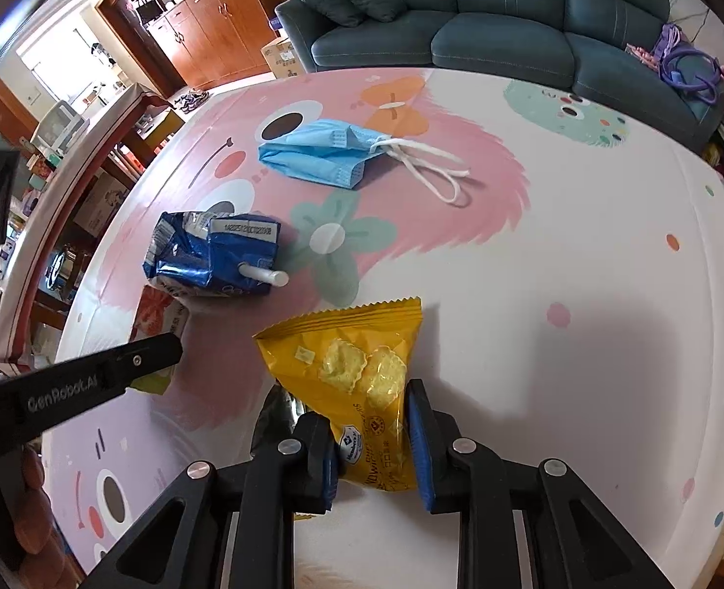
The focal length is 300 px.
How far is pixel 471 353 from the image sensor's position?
0.135m

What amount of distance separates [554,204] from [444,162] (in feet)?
0.255

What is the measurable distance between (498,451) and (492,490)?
2.64 inches

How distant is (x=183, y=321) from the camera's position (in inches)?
6.62

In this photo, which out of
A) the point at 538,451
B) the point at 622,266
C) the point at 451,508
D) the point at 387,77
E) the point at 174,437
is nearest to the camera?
the point at 451,508

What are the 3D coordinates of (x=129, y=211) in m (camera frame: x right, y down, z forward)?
(-0.304, -0.112, 0.297)

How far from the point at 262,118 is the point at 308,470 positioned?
13.13 inches

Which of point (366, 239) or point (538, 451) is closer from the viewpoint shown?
point (538, 451)

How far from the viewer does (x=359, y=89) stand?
25.5 cm

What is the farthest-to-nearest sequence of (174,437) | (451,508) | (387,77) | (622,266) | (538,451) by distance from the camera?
(387,77) → (174,437) → (622,266) → (538,451) → (451,508)

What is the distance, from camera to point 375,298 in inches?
6.24

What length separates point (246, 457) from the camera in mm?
140

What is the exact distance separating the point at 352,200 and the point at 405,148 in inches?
2.32

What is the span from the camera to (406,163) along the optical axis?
192 mm

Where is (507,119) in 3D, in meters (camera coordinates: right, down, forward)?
(0.115, -0.143, 0.194)

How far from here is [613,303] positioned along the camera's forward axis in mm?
123

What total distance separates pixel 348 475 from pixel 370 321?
0.208 ft

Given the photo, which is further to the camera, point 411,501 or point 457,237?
point 457,237

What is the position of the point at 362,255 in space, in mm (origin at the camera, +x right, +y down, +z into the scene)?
(0, -22, 171)

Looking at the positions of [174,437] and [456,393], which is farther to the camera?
[174,437]

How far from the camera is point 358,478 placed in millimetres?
97

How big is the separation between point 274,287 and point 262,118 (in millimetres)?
223

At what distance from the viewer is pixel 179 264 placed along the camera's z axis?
0.558 feet
